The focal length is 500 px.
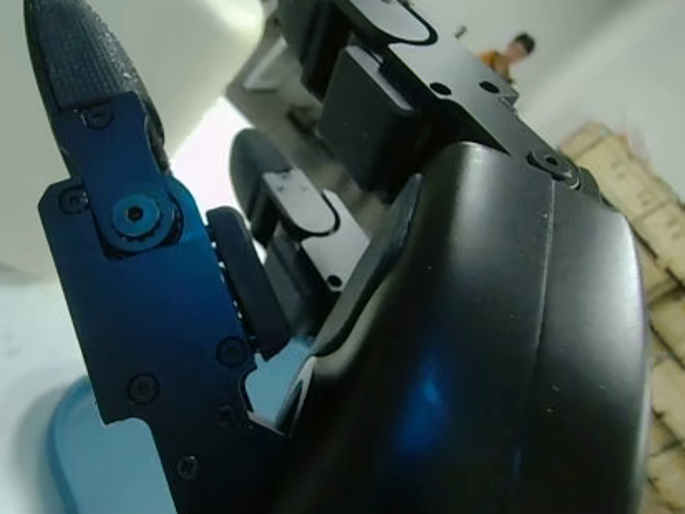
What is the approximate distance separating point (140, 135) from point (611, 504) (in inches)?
2.95

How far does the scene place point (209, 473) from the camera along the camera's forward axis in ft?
0.213

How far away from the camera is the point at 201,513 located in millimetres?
64

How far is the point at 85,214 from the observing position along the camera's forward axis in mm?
69

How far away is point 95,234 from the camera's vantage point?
0.226 feet

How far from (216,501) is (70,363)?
0.205 m

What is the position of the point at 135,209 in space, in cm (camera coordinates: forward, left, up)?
(7.0, 3.0, 0.7)

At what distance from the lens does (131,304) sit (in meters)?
0.068

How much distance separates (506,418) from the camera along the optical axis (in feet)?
0.178

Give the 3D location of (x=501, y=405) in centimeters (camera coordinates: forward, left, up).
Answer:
(5.4, -1.7, -1.6)

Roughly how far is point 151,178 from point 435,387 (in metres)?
0.048

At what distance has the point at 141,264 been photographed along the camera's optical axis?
6.9 cm

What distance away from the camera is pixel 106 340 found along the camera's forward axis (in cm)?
6.7

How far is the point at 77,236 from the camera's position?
0.225 ft

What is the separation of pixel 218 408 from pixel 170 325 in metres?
0.013

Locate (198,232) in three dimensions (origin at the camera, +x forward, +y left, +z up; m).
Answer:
(0.071, 0.021, 0.003)

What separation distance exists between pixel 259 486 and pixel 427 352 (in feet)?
0.098
